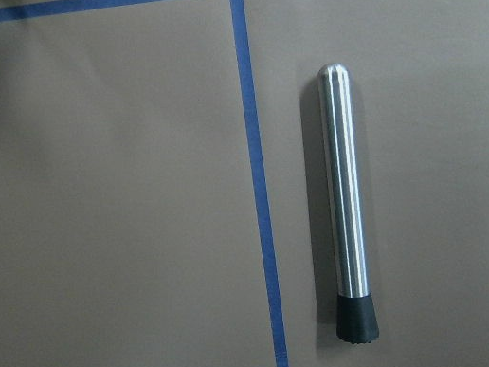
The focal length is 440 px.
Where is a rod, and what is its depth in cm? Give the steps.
Location: (347, 209)
Opposite edges: (338, 64), (358, 343)
Apparent span = √((358 - 338)² + (343 - 64)²) = 280 px
Physical span ≈ 20.8 cm
Depth = focal length × physical span / apparent span = 440 × 20.8 / 280 = 32.7 cm
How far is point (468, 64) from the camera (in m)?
0.33
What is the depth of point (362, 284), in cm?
33.1
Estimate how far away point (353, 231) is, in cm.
32.7
